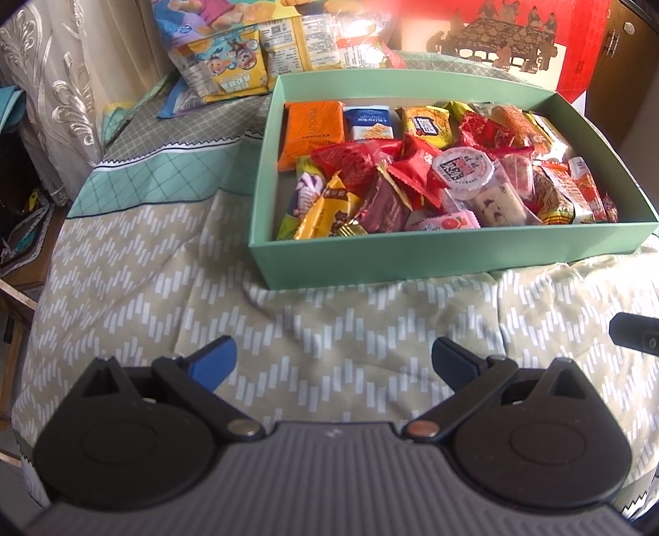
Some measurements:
the green box at (412, 256) distance from lens (cm)	19.0
more distant: the surface at (440, 48) or the surface at (375, 349)	surface at (440, 48)
farther object (the surface at (418, 146) | the surface at (151, 183))	surface at (151, 183)
direct distance the surface at (375, 349)–the green box at (412, 256) (cm)	6.5
